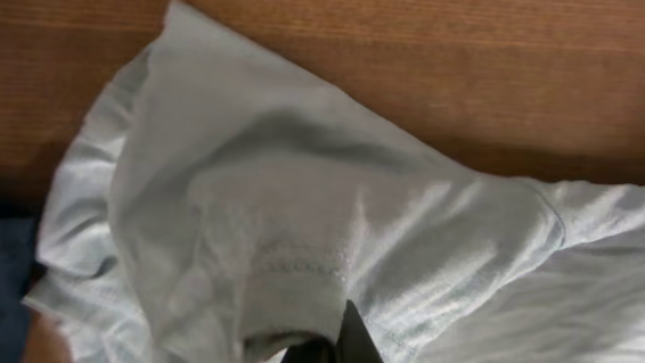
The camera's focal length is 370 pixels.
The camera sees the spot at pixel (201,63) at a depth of 17.1 centimeters.
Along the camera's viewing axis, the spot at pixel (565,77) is 21.3 centimeters out.
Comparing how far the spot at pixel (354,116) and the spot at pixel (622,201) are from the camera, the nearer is the spot at pixel (354,116).
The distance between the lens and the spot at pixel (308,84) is 18.0 centimeters.
